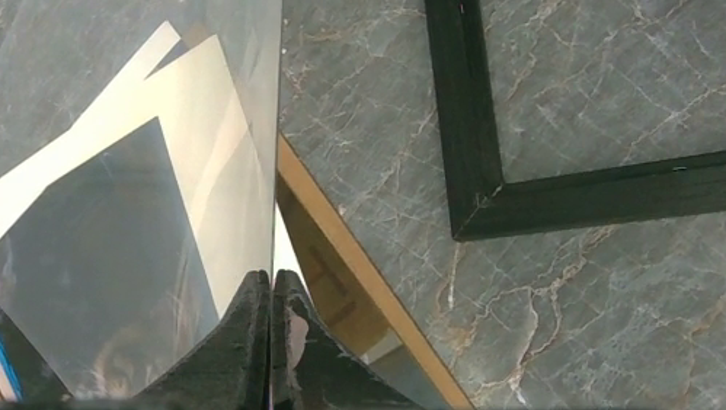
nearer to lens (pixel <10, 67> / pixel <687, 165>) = Pixel <687, 165>
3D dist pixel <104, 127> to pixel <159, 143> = 4.4 centimetres
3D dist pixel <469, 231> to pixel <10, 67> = 32.2 centimetres
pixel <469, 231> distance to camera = 26.5 centimetres
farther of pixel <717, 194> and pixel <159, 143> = Pixel <159, 143>
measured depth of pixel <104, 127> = 35.3 centimetres
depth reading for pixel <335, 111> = 30.4 centimetres
